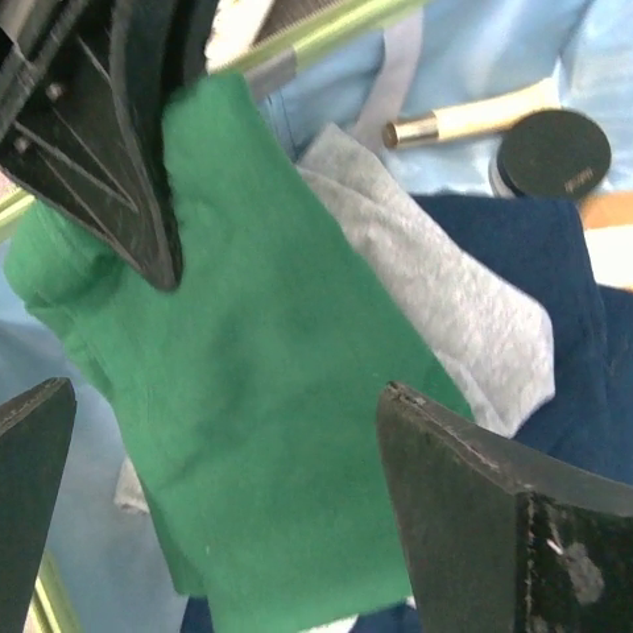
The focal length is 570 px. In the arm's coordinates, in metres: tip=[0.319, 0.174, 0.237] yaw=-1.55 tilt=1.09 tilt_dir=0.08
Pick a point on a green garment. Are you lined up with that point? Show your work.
Green garment: pixel (240, 365)
Where the gripper would land if lowered vertically: (245, 411)
Gap right in the picture ≈ -0.001 m
Gap up in the picture ≈ 0.016 m
Picture right, in the arm's axes = (cos(yaw), sin(yaw)) = (cos(-1.55), sin(-1.55)) = (0.021, -1.000)
Picture up, in the arm's axes = (-sin(yaw), cos(yaw)) = (1.000, 0.021)
Move = gap right × picture right + gap up × picture up = -0.001 × (0.021, -1.000) + 0.016 × (1.000, 0.021) = (0.016, 0.001) m
New position = tip + move = (0.319, 0.174) + (0.016, 0.001) = (0.335, 0.175) m
Distance to move = √(0.016² + 0.001²) = 0.016 m
Lined up (within 0.02 m)? 0.016 < 0.02, so yes
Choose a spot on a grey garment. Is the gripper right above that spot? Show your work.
Grey garment: pixel (482, 323)
Where the gripper would land if lowered vertically: (245, 411)
Gap right in the picture ≈ 0.119 m
Gap up in the picture ≈ 0.050 m
Picture right, in the arm's axes = (cos(yaw), sin(yaw)) = (cos(-1.55), sin(-1.55)) = (0.021, -1.000)
Picture up, in the arm's axes = (-sin(yaw), cos(yaw)) = (1.000, 0.021)
Move = gap right × picture right + gap up × picture up = 0.119 × (0.021, -1.000) + 0.050 × (1.000, 0.021) = (0.052, -0.118) m
New position = tip + move = (0.319, 0.174) + (0.052, -0.118) = (0.371, 0.056) m
Distance to move = √(0.052² + (-0.118)²) = 0.129 m
Lined up (within 0.02 m)? 0.129 ≥ 0.02, so no
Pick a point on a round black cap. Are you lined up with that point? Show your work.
Round black cap: pixel (554, 150)
Where the gripper would land if lowered vertically: (245, 411)
Gap right in the picture ≈ 0.178 m
Gap up in the picture ≈ 0.159 m
Picture right, in the arm's axes = (cos(yaw), sin(yaw)) = (cos(-1.55), sin(-1.55)) = (0.021, -1.000)
Picture up, in the arm's axes = (-sin(yaw), cos(yaw)) = (1.000, 0.021)
Move = gap right × picture right + gap up × picture up = 0.178 × (0.021, -1.000) + 0.159 × (1.000, 0.021) = (0.163, -0.175) m
New position = tip + move = (0.319, 0.174) + (0.163, -0.175) = (0.482, -0.001) m
Distance to move = √(0.163² + (-0.175)²) = 0.239 m
Lined up (within 0.02 m)? 0.239 ≥ 0.02, so no
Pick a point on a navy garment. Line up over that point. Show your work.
Navy garment: pixel (520, 234)
Where the gripper would land if lowered vertically: (245, 411)
Gap right in the picture ≈ 0.145 m
Gap up in the picture ≈ 0.100 m
Picture right, in the arm's axes = (cos(yaw), sin(yaw)) = (cos(-1.55), sin(-1.55)) = (0.021, -1.000)
Picture up, in the arm's axes = (-sin(yaw), cos(yaw)) = (1.000, 0.021)
Move = gap right × picture right + gap up × picture up = 0.145 × (0.021, -1.000) + 0.100 × (1.000, 0.021) = (0.103, -0.143) m
New position = tip + move = (0.319, 0.174) + (0.103, -0.143) = (0.422, 0.031) m
Distance to move = √(0.103² + (-0.143)²) = 0.176 m
Lined up to begin with (within 0.02 m)? 0.176 ≥ 0.02, so no
